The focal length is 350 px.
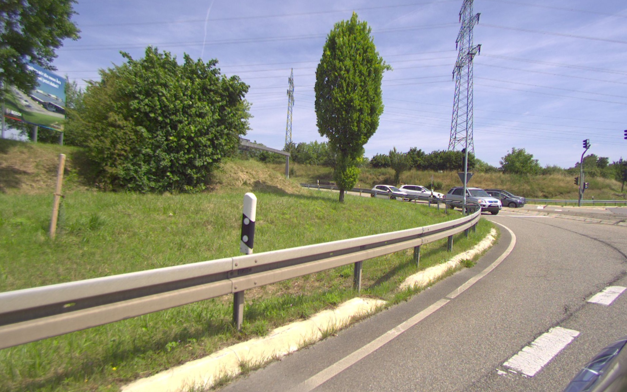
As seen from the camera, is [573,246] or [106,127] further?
[106,127]

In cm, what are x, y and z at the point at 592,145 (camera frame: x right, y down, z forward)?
(2674, -462, 3396)

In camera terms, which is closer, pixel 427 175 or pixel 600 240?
pixel 600 240

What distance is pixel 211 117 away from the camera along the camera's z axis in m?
13.9

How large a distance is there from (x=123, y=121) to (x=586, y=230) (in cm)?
1813

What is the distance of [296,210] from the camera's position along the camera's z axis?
1191 centimetres

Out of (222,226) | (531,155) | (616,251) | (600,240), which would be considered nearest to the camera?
(222,226)

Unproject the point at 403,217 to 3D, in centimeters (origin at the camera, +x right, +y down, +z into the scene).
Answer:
(390, 88, 1533)

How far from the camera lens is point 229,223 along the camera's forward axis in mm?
9119

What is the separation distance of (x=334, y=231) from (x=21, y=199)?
808 centimetres

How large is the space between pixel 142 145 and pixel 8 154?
4457 millimetres

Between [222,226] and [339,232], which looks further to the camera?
[339,232]

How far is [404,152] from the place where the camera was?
6261cm

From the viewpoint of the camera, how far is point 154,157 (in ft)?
41.1

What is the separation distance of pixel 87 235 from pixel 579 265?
9.83 meters

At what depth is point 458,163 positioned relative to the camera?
2436 inches

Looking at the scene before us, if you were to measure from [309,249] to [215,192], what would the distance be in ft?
24.8

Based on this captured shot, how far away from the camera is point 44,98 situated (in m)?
18.8

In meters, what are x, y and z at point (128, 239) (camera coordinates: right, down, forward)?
(-3.53, 0.79, 6.69)

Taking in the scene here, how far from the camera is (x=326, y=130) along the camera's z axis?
15314mm

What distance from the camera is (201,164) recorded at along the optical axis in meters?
14.6

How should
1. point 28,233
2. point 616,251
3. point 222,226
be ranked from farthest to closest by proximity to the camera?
1. point 616,251
2. point 222,226
3. point 28,233

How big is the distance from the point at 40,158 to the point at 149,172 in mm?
3938
